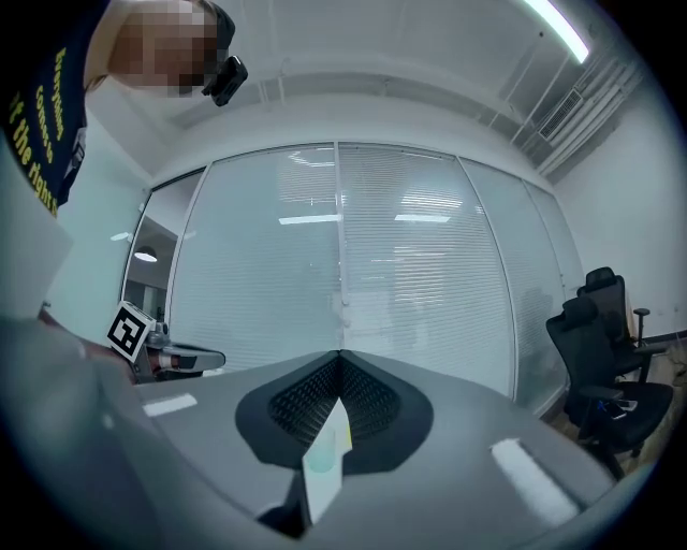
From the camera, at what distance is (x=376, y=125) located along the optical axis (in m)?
1.133

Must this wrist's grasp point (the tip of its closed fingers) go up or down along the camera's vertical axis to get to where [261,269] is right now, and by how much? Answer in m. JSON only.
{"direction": "up", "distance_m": 0.067}

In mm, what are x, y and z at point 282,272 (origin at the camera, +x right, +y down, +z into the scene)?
(-296, 3, 803)

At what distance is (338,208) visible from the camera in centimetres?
88.9

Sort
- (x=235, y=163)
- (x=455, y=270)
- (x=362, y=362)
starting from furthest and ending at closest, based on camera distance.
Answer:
1. (x=235, y=163)
2. (x=455, y=270)
3. (x=362, y=362)

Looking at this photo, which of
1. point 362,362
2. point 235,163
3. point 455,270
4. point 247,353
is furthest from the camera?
point 235,163

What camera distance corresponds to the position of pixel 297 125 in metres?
1.132

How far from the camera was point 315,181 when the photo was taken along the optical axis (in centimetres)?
95.5

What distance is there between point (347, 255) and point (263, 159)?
1.021 metres

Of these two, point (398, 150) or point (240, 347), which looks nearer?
point (240, 347)

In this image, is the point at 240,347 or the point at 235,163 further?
the point at 235,163

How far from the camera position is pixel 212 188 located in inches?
37.95

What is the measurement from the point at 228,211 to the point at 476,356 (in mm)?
1765

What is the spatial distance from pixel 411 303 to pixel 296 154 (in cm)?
128.0

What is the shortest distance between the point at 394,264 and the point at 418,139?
1.230m

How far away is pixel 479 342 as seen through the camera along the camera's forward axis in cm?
71.1

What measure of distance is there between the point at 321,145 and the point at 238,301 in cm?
123.6

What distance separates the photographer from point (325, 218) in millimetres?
881

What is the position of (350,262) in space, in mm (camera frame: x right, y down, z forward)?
(52, -46, 814)

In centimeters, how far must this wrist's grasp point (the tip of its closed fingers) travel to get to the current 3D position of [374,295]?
69.2

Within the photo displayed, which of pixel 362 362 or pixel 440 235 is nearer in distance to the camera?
pixel 362 362

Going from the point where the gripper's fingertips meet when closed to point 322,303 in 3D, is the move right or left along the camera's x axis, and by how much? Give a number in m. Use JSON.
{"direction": "left", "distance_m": 0.078}

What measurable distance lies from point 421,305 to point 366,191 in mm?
737

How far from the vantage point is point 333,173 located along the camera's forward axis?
97.3 centimetres

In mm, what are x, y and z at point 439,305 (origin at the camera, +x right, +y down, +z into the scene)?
(525, 179, 764)

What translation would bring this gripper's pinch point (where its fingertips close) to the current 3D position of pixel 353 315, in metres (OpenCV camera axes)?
(0.071, 0.154, 0.642)

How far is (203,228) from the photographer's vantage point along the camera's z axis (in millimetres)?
875
